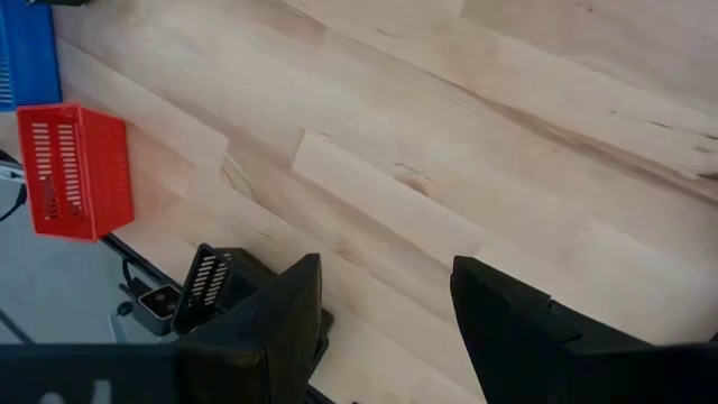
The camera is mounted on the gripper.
Q: depth from camera for the red basket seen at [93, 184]
In inches, please.
A: 15.6 inches.
Q: Exercise: find the lateral displacement from the fingertips to the red basket. In inches, please.
A: Left by 11.8 inches.
